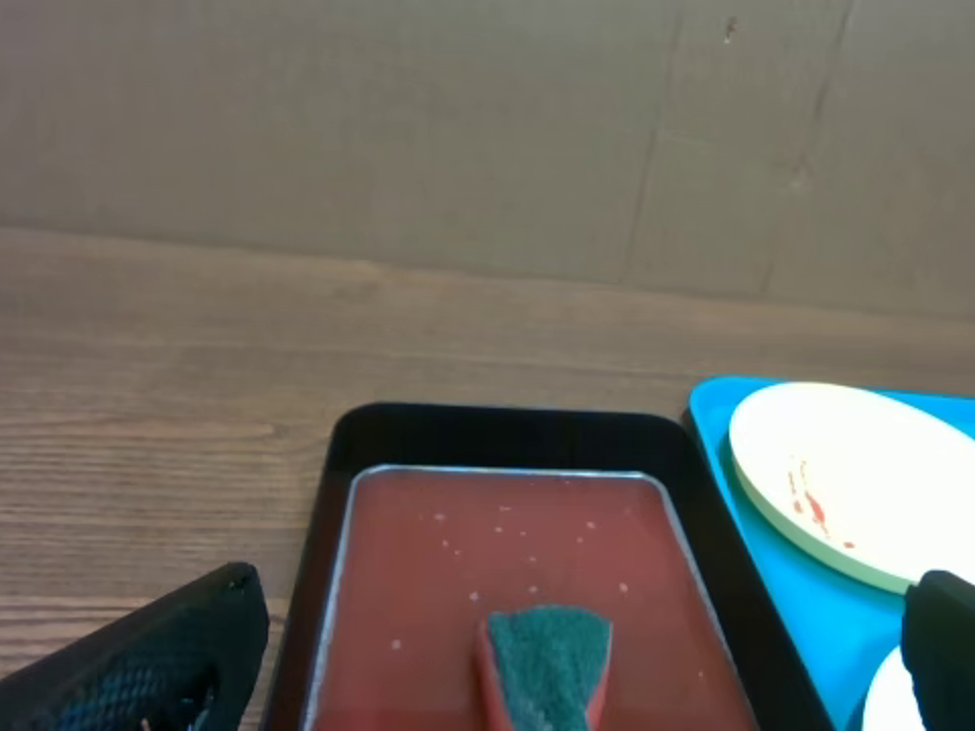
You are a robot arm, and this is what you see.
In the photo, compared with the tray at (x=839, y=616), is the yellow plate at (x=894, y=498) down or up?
Up
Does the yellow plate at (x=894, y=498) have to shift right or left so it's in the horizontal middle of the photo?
Left
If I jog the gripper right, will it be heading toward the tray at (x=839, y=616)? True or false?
True
